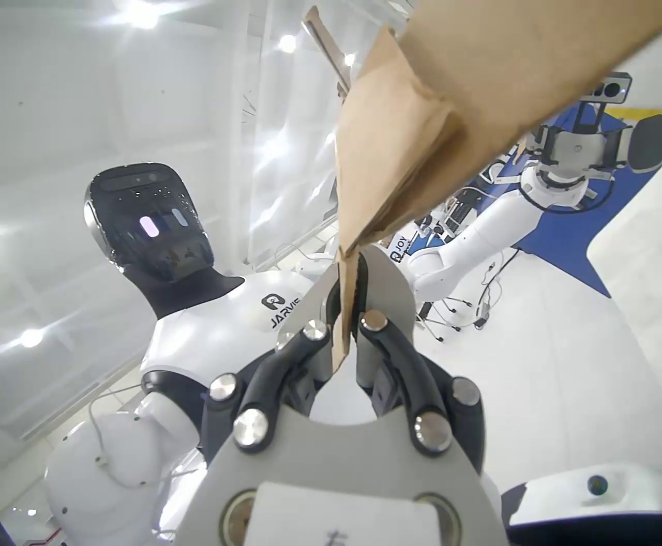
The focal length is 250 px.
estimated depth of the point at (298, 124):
468.1 cm
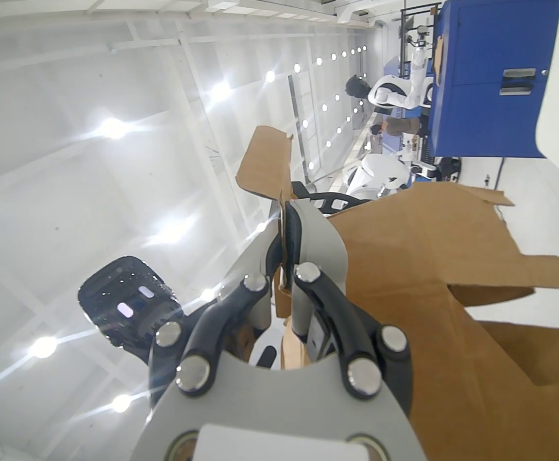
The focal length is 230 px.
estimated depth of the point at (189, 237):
416.5 cm
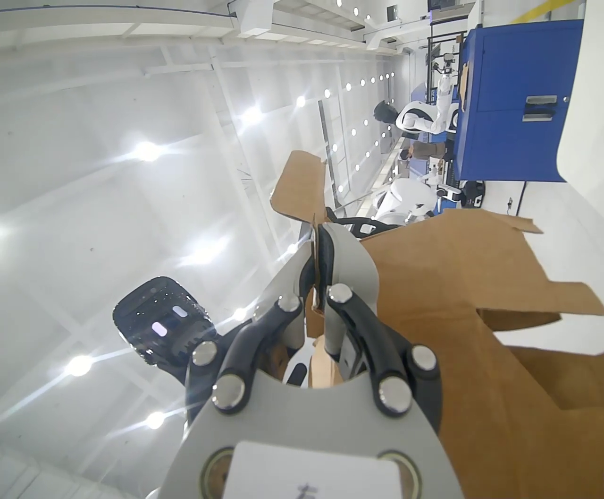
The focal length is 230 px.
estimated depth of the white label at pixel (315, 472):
4.4 cm
